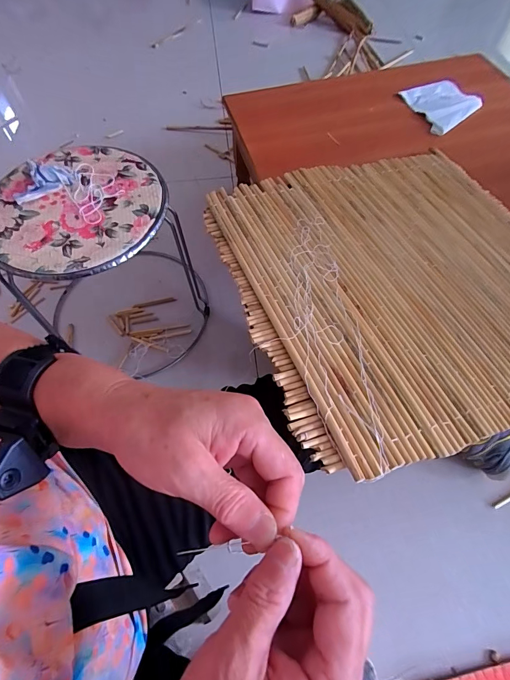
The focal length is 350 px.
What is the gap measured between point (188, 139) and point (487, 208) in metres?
0.97

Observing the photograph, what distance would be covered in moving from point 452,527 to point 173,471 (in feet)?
2.03

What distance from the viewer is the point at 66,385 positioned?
21.5 cm

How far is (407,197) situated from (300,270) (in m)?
0.28

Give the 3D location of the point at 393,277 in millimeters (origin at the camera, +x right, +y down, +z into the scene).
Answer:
(191, -86, 488)

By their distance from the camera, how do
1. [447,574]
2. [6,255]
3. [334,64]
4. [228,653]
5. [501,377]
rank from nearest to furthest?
[228,653], [501,377], [6,255], [447,574], [334,64]

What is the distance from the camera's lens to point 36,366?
0.23 m

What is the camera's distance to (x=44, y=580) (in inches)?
8.89

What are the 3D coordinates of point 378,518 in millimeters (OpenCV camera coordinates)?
(211, 304, 602)

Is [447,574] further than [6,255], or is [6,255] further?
[447,574]

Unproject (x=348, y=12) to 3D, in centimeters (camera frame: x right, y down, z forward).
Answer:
(39.4, -138.1, 149.1)

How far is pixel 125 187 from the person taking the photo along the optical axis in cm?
57.4

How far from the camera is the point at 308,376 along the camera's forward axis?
0.38 m

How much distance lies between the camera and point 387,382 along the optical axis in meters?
0.39

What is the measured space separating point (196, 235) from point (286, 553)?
0.92 m

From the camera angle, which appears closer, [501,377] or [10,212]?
[501,377]

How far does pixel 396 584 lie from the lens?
55.6 cm

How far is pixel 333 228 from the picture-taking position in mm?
541

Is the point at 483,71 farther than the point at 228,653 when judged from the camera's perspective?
Yes

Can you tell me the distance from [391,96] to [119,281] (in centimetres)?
78.0

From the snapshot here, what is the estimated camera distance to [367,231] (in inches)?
21.40

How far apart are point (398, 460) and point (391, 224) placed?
1.244ft

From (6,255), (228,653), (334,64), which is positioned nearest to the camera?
(228,653)
